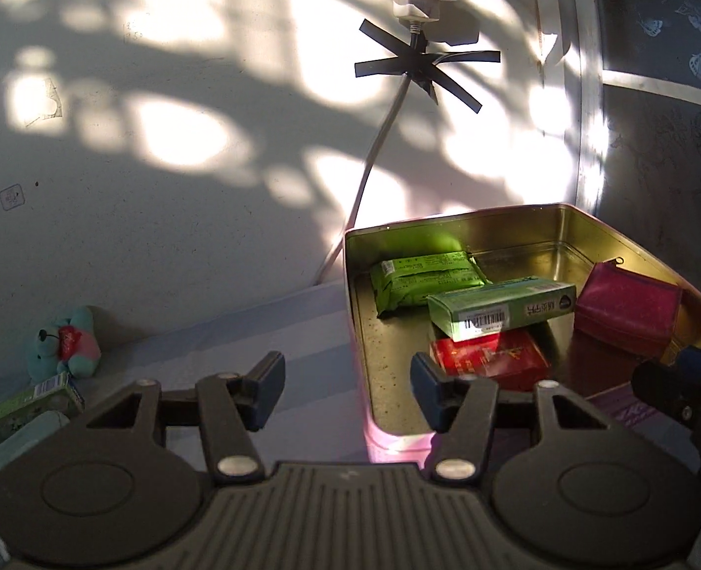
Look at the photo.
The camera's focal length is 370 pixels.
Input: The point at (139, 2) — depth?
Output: 24.0 centimetres.
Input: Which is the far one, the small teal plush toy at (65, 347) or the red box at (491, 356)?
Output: The small teal plush toy.
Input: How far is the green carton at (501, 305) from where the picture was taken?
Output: 28.3 centimetres.
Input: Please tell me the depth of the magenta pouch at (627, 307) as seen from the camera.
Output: 24.8 centimetres.
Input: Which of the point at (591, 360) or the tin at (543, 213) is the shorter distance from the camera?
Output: The point at (591, 360).
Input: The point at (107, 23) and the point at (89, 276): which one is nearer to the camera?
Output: The point at (107, 23).
